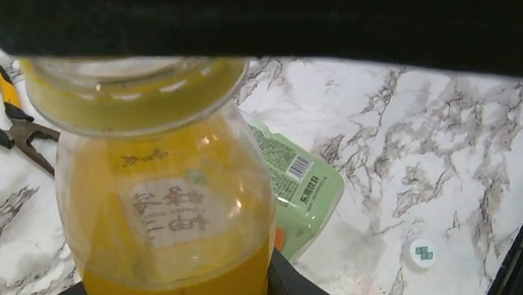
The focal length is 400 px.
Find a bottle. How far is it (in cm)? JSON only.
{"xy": [167, 200], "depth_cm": 7.0}
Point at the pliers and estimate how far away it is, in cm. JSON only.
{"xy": [24, 129], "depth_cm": 35.5}
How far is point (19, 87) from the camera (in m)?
0.381
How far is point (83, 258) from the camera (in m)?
0.077
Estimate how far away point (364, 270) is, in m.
0.375
